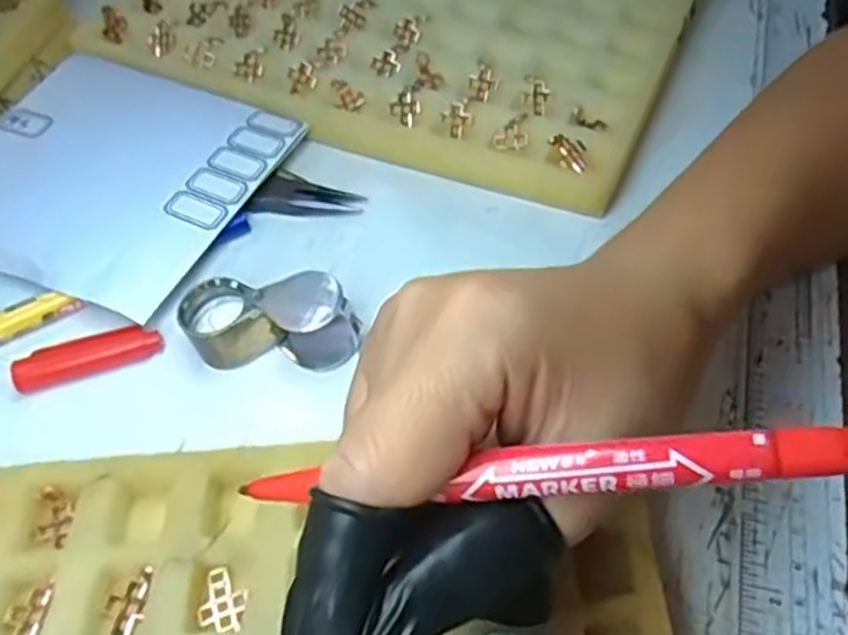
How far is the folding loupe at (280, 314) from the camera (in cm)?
27.5
